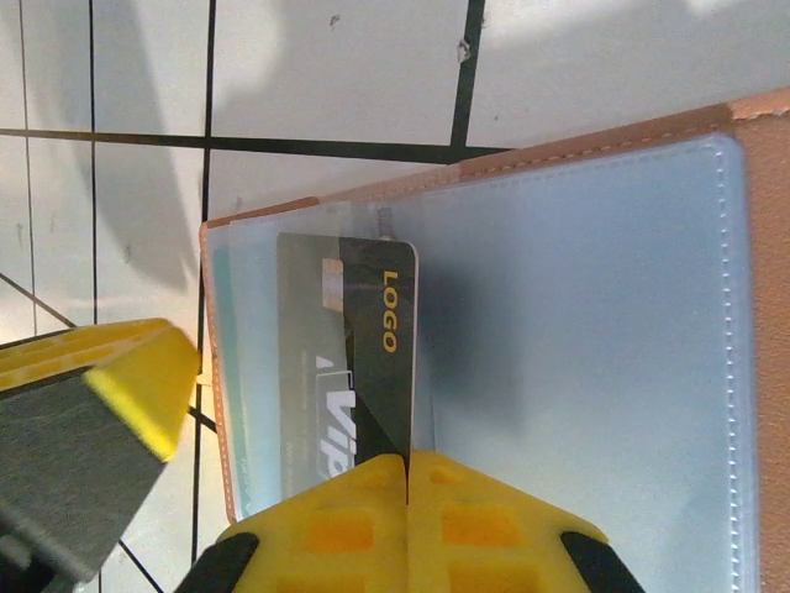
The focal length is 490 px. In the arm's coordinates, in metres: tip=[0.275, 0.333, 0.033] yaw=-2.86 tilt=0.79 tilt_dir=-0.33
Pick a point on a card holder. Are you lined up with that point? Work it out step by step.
Card holder: pixel (764, 309)
Going straight down, the gripper lands at: (463, 452)
Error right in the picture ≈ 0.054 m
Error up in the picture ≈ 0.032 m
Picture right, in the arm's axes = (cos(yaw), sin(yaw)) = (cos(-2.86), sin(-2.86)) = (-0.961, -0.278)
Picture up, in the arm's axes = (-sin(yaw), cos(yaw)) = (0.278, -0.961)
Move = error right * picture right + error up * picture up = 0.054 * (-0.961, -0.278) + 0.032 * (0.278, -0.961) = (-0.043, -0.046) m
Goal = tip + move = (0.275, 0.333) + (-0.043, -0.046) = (0.232, 0.287) m
Length of the move = sqrt((-0.043)^2 + (-0.046)^2) = 0.063 m
Lined up (within 0.02 m)? 0.063 >= 0.02, so no
